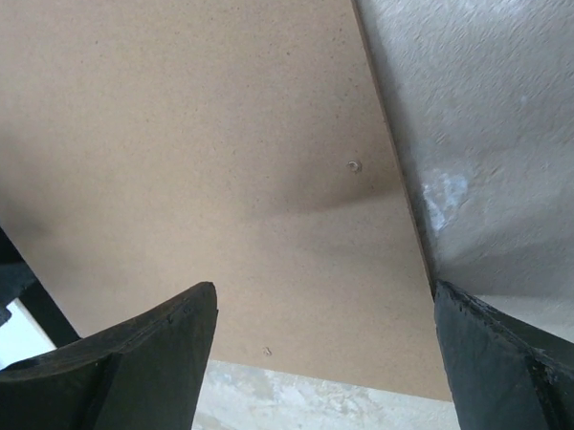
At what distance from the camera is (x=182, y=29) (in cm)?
14.7

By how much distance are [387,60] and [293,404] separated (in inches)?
8.28

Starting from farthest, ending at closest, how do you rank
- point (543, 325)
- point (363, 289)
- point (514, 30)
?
point (363, 289) > point (543, 325) > point (514, 30)

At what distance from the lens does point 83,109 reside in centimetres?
19.6

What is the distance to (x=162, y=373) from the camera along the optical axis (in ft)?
0.33

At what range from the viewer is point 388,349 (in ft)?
0.58

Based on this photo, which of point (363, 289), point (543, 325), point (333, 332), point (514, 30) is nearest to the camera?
point (514, 30)

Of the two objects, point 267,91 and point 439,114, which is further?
point 267,91

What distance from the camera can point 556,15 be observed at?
90 millimetres

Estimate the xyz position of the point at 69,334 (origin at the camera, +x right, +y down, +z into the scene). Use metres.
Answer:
(-0.181, 0.101, 0.364)

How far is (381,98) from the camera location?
0.12 m

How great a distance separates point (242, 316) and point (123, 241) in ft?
0.26

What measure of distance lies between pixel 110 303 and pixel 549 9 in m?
0.29

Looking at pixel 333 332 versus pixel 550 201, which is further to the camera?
pixel 333 332

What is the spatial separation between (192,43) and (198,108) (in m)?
0.02

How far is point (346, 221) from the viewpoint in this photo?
0.496 ft

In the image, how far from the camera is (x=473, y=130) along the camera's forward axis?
113 mm

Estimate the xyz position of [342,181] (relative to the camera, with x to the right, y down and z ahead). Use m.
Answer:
(0.020, -0.012, 0.142)

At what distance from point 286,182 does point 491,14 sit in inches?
3.37

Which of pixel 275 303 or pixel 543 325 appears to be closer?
pixel 543 325

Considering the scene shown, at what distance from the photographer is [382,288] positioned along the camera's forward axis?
15.9cm

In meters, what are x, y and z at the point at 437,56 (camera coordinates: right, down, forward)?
(0.041, -0.043, 0.108)

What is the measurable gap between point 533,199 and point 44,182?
249 mm
